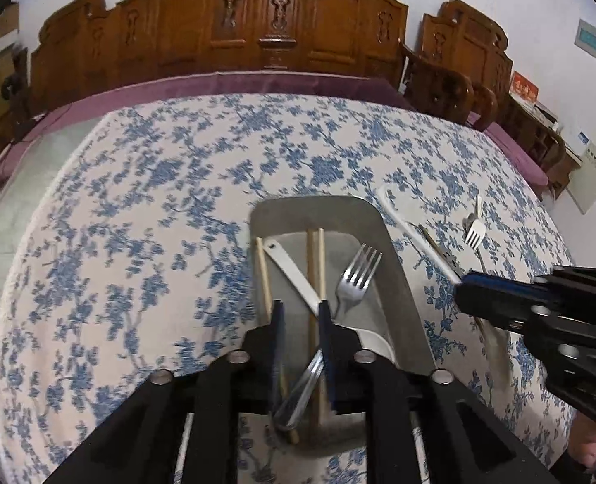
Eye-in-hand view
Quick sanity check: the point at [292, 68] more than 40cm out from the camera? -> yes
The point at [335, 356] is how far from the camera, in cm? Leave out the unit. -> 8
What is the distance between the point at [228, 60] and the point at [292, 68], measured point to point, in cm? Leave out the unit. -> 29
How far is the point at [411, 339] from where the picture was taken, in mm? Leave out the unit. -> 185
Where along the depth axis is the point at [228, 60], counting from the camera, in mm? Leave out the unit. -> 883
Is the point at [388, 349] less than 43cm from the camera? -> yes
